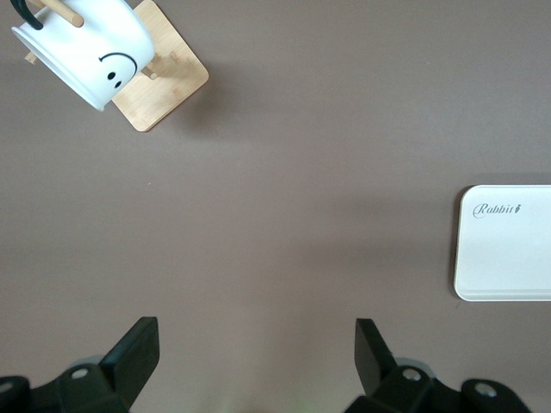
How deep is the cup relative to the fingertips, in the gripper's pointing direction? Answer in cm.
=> 15.2 centimeters
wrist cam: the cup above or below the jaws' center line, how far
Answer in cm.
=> Up by 18.9 centimeters
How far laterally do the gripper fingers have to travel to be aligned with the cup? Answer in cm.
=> Left by 15.4 centimeters
